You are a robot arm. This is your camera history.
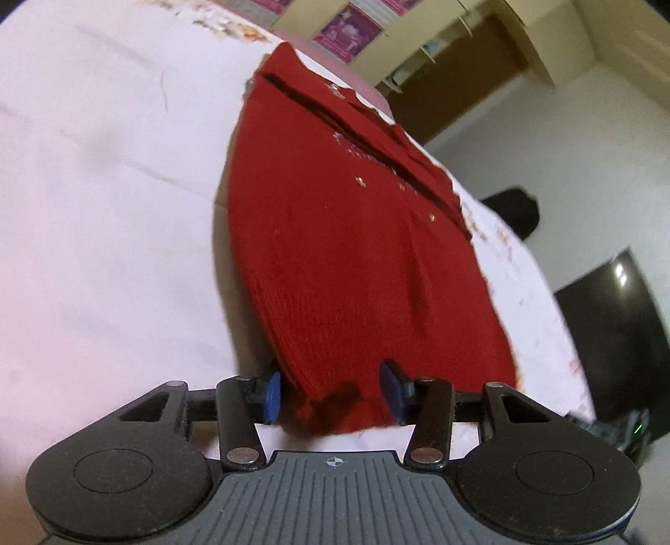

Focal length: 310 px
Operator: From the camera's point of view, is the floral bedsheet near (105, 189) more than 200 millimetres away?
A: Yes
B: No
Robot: B: No
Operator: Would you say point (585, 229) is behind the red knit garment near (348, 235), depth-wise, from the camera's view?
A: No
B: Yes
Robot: B: Yes
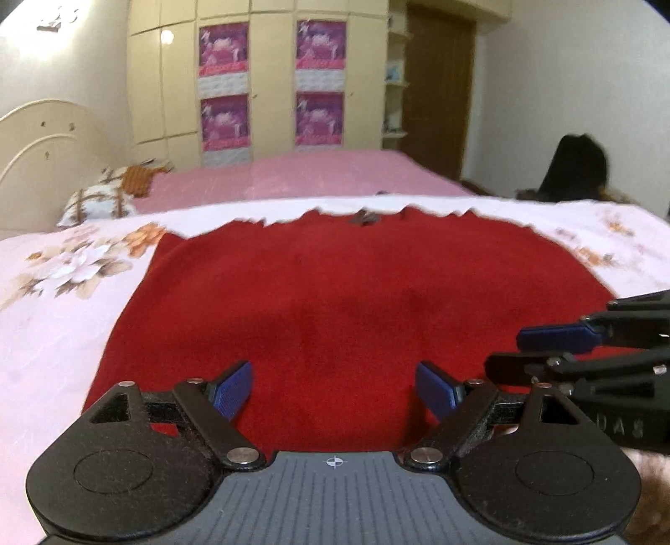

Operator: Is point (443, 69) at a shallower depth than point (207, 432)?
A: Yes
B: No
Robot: B: No
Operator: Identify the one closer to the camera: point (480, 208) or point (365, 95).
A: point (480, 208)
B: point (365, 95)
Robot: A: point (480, 208)
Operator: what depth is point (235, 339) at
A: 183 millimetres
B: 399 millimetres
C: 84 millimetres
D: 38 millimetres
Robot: A: 183 millimetres
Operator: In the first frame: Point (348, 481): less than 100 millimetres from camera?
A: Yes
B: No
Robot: A: Yes
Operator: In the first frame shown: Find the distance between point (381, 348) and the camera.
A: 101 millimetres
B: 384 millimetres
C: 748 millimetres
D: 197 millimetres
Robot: D: 197 millimetres
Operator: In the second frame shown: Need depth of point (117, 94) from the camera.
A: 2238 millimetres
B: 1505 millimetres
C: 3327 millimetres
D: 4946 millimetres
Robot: B: 1505 millimetres
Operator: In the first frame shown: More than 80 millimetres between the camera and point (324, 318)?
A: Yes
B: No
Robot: A: Yes
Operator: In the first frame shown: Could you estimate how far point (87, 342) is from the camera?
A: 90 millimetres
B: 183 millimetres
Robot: A: 90 millimetres
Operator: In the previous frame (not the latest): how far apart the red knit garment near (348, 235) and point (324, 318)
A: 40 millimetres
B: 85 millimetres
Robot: B: 85 millimetres
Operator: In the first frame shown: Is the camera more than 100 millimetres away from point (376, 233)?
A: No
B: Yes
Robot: B: Yes
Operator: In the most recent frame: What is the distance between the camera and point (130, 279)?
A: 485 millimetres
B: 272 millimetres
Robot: B: 272 millimetres
